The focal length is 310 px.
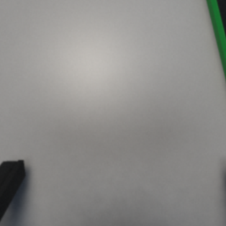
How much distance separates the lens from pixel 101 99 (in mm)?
141

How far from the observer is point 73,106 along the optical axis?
0.462 ft

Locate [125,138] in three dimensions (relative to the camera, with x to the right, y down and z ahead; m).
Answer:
(0.006, 0.011, 0.139)

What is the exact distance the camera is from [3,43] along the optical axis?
144 mm

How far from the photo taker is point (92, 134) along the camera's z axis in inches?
5.49

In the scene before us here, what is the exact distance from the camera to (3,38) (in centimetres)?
14.4

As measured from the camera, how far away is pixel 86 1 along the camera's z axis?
14.7 centimetres

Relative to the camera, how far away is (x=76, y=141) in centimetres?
13.9

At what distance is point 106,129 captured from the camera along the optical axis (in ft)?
0.46

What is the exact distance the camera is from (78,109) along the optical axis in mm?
141
